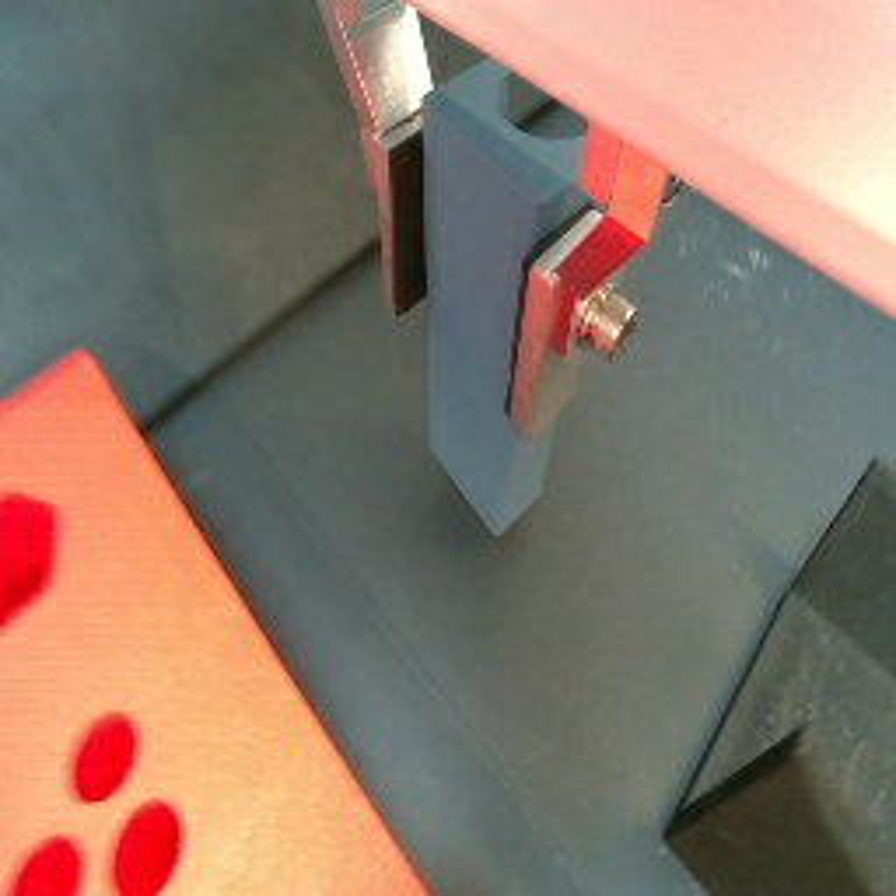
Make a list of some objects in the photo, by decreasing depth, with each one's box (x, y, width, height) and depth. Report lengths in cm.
1. orange board with holes: [0, 354, 424, 542]; 12.4 cm
2. black block: [668, 466, 228, 430]; 10.1 cm

